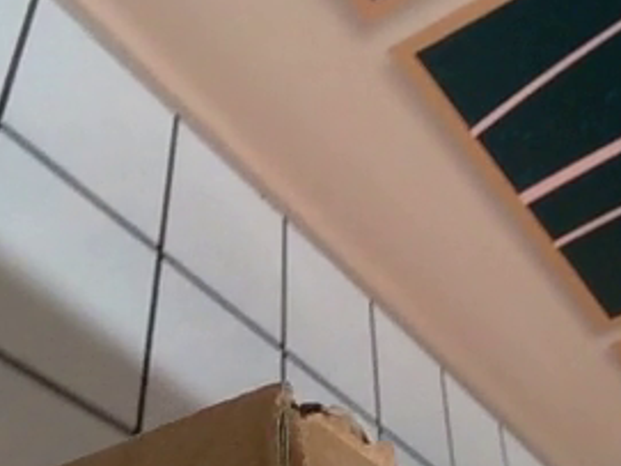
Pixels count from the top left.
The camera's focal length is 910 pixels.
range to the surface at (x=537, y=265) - 66.0 centimeters
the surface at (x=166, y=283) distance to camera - 42.5 centimeters
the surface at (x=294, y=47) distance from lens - 51.7 centimeters
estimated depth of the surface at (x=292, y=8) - 49.9 centimeters
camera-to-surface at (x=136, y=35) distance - 50.5 centimeters
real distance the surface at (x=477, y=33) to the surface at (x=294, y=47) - 10.2 centimeters
